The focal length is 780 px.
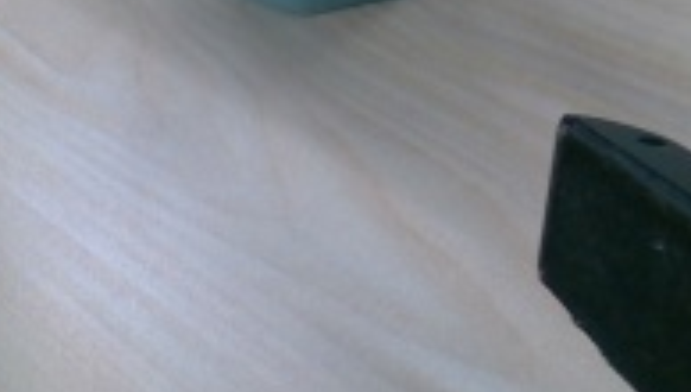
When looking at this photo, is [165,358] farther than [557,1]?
No

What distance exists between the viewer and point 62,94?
18.7 cm

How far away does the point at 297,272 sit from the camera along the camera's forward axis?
16.8 cm

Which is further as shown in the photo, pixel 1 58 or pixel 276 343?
pixel 1 58

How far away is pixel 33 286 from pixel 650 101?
0.147 meters

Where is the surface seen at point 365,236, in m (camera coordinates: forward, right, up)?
(0.173, 0.003, -0.009)

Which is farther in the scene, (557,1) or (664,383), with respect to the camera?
(557,1)

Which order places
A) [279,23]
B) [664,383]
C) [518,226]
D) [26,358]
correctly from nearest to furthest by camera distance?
[664,383]
[26,358]
[518,226]
[279,23]

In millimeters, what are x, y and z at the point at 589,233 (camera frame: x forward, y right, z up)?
(98, 27, -4)

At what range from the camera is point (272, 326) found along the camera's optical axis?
162 mm

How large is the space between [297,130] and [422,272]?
44 millimetres

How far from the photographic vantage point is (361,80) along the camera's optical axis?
0.194m

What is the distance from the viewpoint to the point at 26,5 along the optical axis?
0.201 m

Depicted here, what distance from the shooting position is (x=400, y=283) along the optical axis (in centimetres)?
16.8

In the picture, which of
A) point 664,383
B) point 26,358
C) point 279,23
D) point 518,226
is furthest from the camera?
point 279,23

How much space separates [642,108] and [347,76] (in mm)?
67

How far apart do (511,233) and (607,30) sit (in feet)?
0.211

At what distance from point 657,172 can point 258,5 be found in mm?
137

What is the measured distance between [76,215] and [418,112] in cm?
8.4

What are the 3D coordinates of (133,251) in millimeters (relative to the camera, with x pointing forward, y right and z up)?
(168, -47, -12)

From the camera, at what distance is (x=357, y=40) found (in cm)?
20.0

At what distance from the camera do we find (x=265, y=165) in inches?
7.09

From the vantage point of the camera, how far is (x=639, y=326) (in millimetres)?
92
